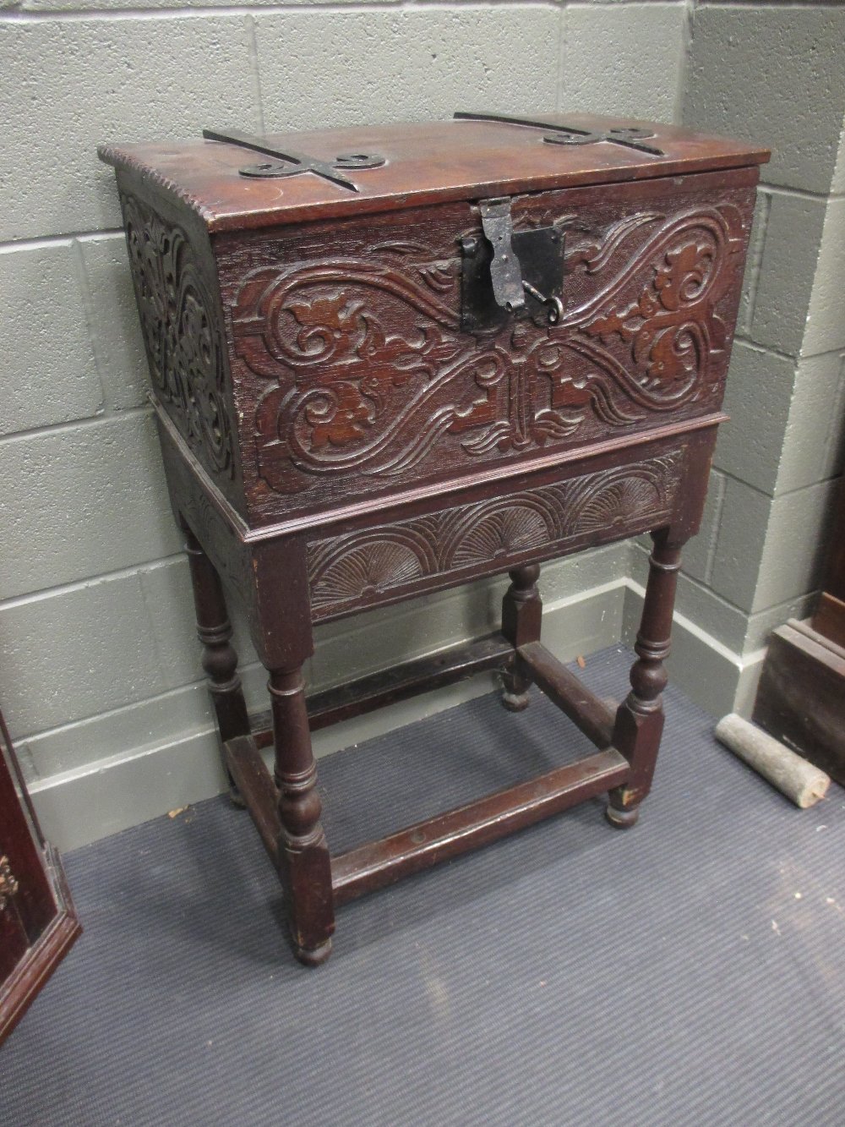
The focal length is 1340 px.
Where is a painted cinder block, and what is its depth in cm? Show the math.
Position in the image: (404, 63)
Edge pixels: (262, 72), (557, 54)
Apparent size = sqrt((557 - 262)^2 + (72 - 54)^2) = 296 px
Physical size ≈ 36.7 cm
Depth = focal length * physical size / apparent size = 1340 * 36.7 / 296 = 166.1 cm
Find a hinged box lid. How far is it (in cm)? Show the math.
Position in the image: (415, 162)
Edge pixels: (108, 162), (762, 149)
Apparent size = sqrt((762 - 108)^2 + (162 - 149)^2) = 654 px
Physical size ≈ 67.7 cm
Depth = focal length * physical size / apparent size = 1340 * 67.7 / 654 = 138.7 cm
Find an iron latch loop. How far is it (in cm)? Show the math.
Position in the image: (503, 254)
Edge pixels: (493, 199), (513, 312)
Apparent size = sqrt((513 - 493)^2 + (312 - 199)^2) = 115 px
Physical size ≈ 11.4 cm
Depth = focal length * physical size / apparent size = 1340 * 11.4 / 115 = 132.8 cm
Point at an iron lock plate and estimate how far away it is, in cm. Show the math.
Position in the image: (509, 271)
Edge pixels: (493, 330), (509, 200)
Apparent size = sqrt((509 - 493)^2 + (330 - 200)^2) = 131 px
Physical size ≈ 13.2 cm
Depth = focal length * physical size / apparent size = 1340 * 13.2 / 131 = 135.0 cm
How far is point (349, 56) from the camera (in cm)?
162.4
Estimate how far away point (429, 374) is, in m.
1.376
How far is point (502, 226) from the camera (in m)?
1.324
